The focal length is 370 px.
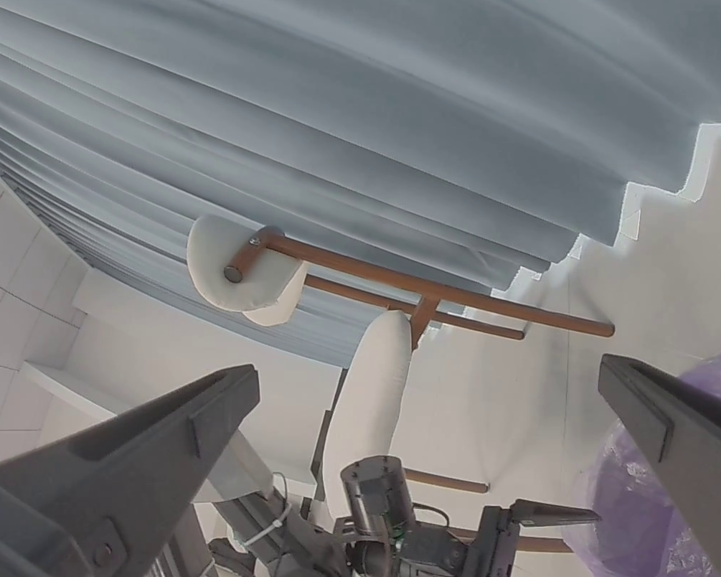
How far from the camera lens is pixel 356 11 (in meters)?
0.404

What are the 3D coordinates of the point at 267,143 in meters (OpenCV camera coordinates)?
(-0.201, -0.289, 0.732)

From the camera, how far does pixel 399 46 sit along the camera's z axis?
44.2 centimetres

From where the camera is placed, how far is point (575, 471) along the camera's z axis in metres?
0.663

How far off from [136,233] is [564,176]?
1.681 meters

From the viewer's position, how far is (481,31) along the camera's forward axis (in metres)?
0.401

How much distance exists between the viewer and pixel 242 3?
0.460 m

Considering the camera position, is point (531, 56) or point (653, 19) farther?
point (531, 56)

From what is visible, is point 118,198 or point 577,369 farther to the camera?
point 118,198

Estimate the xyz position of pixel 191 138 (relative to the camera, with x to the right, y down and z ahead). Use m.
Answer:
(-0.401, -0.321, 0.789)

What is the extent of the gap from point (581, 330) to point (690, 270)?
0.739 feet

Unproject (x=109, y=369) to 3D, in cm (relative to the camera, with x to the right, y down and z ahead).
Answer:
(-239.7, 87.1, 338.2)

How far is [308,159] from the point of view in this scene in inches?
29.57

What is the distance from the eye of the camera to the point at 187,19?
1.725 ft

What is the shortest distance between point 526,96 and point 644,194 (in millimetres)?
394

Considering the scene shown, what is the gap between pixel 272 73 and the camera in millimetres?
576

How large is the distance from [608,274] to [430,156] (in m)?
0.468

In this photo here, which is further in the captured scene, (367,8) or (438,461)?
(438,461)

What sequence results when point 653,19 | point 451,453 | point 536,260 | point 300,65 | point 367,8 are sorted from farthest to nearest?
point 451,453 → point 536,260 → point 300,65 → point 367,8 → point 653,19

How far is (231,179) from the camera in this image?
0.916 m

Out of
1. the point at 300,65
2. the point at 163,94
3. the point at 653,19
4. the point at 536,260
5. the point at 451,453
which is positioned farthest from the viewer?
the point at 451,453

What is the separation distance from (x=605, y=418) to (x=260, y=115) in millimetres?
895

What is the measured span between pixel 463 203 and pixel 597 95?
0.380 metres
